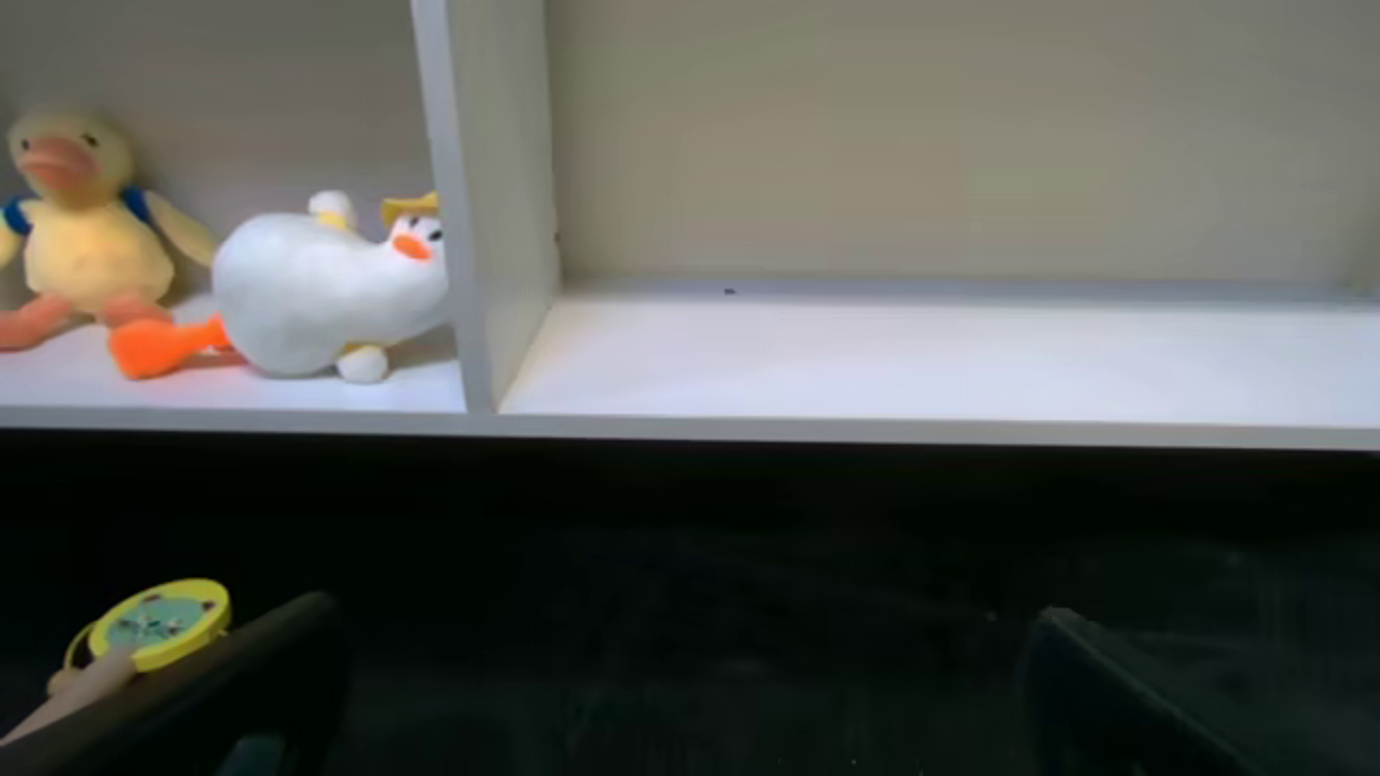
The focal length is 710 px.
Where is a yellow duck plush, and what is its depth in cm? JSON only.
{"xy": [98, 261], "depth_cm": 35.9}
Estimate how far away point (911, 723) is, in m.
0.269
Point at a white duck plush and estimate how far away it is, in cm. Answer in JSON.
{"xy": [328, 294], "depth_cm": 30.0}
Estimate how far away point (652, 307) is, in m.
0.428
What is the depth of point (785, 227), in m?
0.461
